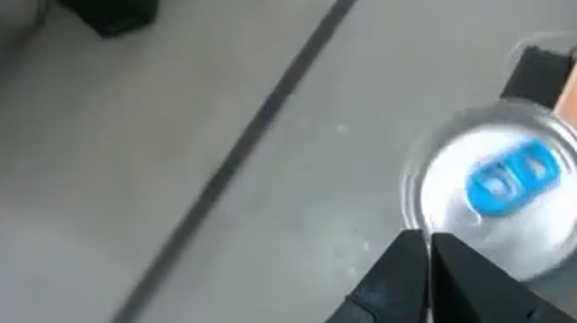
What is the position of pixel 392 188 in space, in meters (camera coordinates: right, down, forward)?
(0.274, 0.072, 1.391)

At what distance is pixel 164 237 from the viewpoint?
1.676m

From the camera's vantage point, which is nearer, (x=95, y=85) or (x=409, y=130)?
(x=409, y=130)

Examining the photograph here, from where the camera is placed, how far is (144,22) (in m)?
2.192

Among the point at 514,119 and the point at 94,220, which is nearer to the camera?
the point at 514,119

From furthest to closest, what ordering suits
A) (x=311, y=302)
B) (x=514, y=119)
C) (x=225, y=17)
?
(x=225, y=17), (x=311, y=302), (x=514, y=119)

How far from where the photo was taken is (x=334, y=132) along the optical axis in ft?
5.128

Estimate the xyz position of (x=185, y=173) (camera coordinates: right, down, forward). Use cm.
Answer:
(-31.0, 3.8, 175.4)

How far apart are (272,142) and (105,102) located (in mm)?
776

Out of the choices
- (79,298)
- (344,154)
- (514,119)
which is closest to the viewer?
(514,119)

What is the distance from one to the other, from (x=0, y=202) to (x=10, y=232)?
0.157 meters

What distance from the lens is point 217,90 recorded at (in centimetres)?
185.8

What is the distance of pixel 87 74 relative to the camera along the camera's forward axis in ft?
7.308

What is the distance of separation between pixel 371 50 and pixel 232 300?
82.8cm

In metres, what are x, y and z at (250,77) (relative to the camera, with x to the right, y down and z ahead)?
(-0.116, -0.277, 1.818)

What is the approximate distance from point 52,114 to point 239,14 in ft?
2.696

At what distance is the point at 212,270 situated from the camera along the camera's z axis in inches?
60.67

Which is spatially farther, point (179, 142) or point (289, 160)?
point (179, 142)

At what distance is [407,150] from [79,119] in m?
1.293

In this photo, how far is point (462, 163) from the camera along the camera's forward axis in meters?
0.141

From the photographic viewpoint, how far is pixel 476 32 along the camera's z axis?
58.71 inches

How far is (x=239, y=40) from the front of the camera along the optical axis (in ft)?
6.319

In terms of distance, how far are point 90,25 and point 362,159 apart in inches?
52.35
